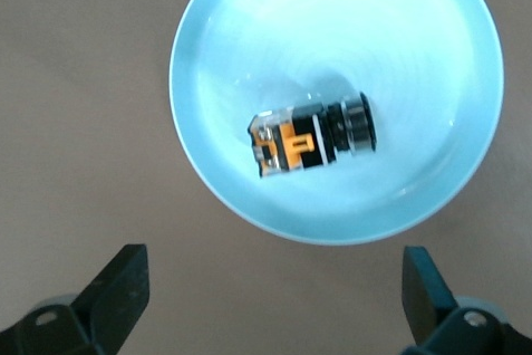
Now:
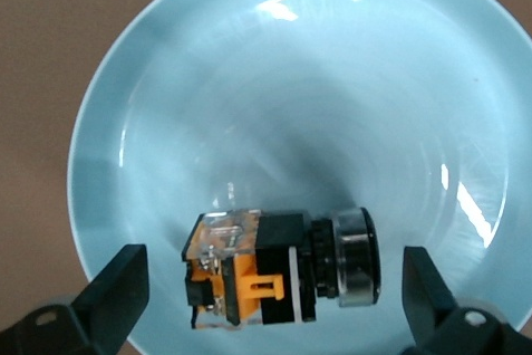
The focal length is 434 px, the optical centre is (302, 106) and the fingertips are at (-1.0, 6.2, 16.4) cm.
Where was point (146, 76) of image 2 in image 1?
[209, 28]
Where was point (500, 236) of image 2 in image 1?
[459, 113]
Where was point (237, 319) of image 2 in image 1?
[287, 167]
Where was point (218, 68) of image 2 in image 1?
[253, 16]
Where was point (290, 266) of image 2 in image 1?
[315, 128]
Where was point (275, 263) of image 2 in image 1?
[305, 127]
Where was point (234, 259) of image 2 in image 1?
[280, 127]
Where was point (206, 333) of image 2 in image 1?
[270, 179]
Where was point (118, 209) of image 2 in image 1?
[203, 119]
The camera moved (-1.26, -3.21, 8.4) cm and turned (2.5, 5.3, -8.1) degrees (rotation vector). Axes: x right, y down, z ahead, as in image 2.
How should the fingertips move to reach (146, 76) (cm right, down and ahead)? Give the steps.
Same point in image 1: (209, 28)
Lens distortion: small
Without the rotation = (209, 28) rotated by (-2.5, -5.3, 8.1) degrees = (178, 30)
Parallax in y = 30 − 76 = -46 px
Pixels from centre = 30 − 106 = -76 px
Depth = (focal length × move down − pixels from centre × move ahead) / parallax = (434 × (-3.21) − (-76) × 8.4) / (-46) = (-1393.14 − (-638.4)) / (-46) = -754.74 / (-46) = 16.4 cm
Right of the camera = (x − centre x) × depth / focal length = (146 − 302) × 16.4 / 434 = -5.9 cm
Down from the camera = (y − centre y) × depth / focal length = (76 − 106) × 16.4 / 434 = -1.1 cm
Offset = (right, down, depth) − fingertips = (-5.9, -1.1, 16.4) − (-1.0, 6.2, 16.4) = (-4.9, -7.3, 0.0) cm
Would the fingertips close on that exact spot? no
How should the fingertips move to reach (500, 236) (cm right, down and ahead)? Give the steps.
Same point in image 1: (459, 113)
Lens distortion: small
Without the rotation = (459, 113) rotated by (-2.5, -5.3, 8.1) degrees = (412, 150)
Parallax in x = 412 − 500 = -88 px
Pixels from centre = 412 − 302 = 110 px
Depth = (focal length × move right − pixels from centre × move ahead) / parallax = (434 × (-1.26) − 110 × 8.4) / (-88) = (-546.84 − 924) / (-88) = -1470.84 / (-88) = 16.7 cm
Right of the camera = (x − centre x) × depth / focal length = (500 − 302) × 16.7 / 434 = 7.6 cm
Down from the camera = (y − centre y) × depth / focal length = (236 − 106) × 16.7 / 434 = 5.0 cm
Offset = (right, down, depth) − fingertips = (7.6, 5.0, 16.7) − (-1.0, 6.2, 16.4) = (8.6, -1.2, 0.3) cm
Would the fingertips close on that exact spot? no
